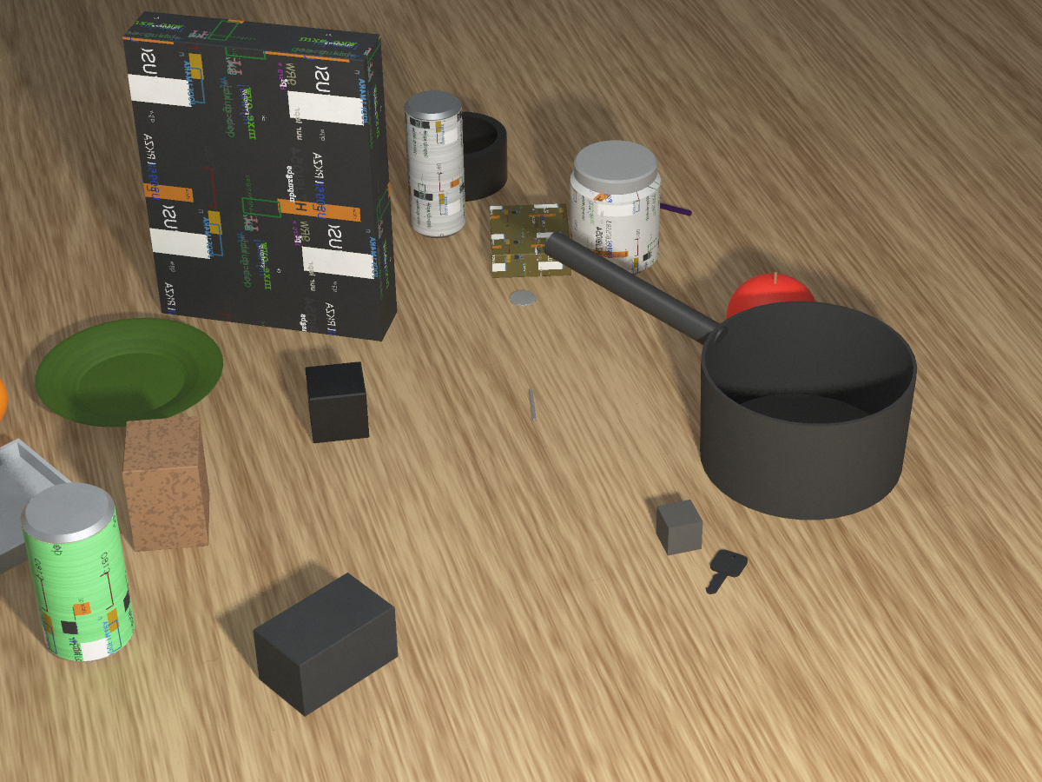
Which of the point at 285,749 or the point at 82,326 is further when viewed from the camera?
the point at 82,326

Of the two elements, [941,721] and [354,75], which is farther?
[354,75]

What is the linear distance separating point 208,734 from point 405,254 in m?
0.63

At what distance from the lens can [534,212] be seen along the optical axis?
1.97 m

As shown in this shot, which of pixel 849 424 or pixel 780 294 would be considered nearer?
pixel 849 424

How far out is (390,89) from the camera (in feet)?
7.29

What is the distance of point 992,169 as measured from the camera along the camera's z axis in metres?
2.07

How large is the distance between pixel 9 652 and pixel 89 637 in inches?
2.83

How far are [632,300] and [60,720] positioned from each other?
57.4cm

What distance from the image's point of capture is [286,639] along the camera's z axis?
1.47 m

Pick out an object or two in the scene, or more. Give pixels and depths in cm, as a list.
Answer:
- block (337, 402): 170.6 cm
- can (435, 163): 192.8 cm

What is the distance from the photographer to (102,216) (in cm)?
202.2

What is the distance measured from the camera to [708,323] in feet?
5.55

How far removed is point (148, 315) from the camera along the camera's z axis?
1.88m

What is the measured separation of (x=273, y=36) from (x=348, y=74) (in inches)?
3.01

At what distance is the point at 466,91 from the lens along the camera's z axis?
221.5 centimetres

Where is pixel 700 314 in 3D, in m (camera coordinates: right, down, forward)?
(0.146, -0.063, 1.699)

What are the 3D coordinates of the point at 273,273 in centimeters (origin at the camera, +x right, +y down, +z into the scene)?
(-21.8, -10.3, 182.8)
